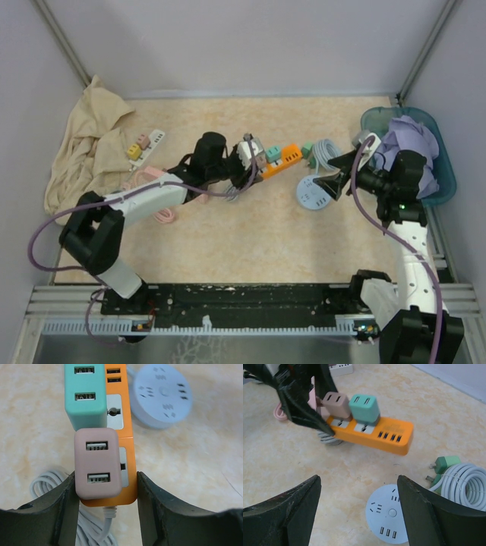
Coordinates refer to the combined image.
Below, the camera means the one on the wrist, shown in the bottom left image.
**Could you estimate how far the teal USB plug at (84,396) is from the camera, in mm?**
98 millimeters.

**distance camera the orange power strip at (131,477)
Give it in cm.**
13.5 centimeters.

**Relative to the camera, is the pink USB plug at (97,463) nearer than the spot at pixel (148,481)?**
Yes.

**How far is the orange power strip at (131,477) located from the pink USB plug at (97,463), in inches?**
2.1 inches.

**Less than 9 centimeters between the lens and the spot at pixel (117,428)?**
No.

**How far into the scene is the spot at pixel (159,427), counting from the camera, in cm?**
28.3 centimeters.

